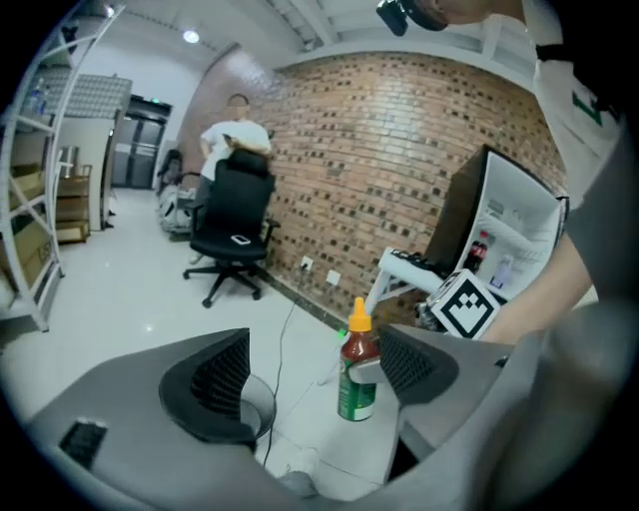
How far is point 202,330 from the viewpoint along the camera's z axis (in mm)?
698

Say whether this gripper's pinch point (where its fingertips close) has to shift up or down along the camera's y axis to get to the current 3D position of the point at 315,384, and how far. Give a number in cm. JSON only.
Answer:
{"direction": "down", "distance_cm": 65.5}

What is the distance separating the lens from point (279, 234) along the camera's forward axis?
1320 millimetres

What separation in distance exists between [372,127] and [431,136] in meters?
0.41

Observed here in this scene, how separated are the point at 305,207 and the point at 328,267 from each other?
1.693 ft

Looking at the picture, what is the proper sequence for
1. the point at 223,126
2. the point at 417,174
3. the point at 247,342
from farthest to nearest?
the point at 223,126, the point at 417,174, the point at 247,342

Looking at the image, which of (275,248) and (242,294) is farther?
(275,248)

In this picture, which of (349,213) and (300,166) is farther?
(300,166)

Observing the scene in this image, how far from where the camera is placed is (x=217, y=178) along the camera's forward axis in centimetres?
101.8

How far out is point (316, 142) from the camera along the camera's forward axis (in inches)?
41.83

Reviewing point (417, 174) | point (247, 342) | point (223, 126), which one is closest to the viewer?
point (247, 342)

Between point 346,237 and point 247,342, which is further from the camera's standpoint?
point 346,237

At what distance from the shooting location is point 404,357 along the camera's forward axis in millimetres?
60

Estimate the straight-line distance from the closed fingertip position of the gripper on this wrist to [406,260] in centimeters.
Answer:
51.6

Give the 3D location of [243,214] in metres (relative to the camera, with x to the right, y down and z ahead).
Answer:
(-0.630, -0.331, 1.180)

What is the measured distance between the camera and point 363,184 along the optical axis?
94.0 centimetres

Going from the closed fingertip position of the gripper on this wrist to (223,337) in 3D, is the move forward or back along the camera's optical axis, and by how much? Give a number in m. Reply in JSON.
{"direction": "back", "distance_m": 0.044}

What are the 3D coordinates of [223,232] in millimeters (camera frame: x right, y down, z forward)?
(-729, -163, 1051)

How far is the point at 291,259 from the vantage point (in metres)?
1.28

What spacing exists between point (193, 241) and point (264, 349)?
766 mm

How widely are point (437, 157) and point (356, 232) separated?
72.7cm

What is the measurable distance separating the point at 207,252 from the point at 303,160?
3.282 feet

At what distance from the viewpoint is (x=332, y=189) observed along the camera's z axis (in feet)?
3.43

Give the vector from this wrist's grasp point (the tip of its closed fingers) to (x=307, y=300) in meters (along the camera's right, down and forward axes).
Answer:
(-0.097, 0.348, 1.118)

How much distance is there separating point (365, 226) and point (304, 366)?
3.131ft

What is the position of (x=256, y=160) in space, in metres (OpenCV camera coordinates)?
(-0.519, -0.786, 1.105)

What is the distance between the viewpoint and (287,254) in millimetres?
1299
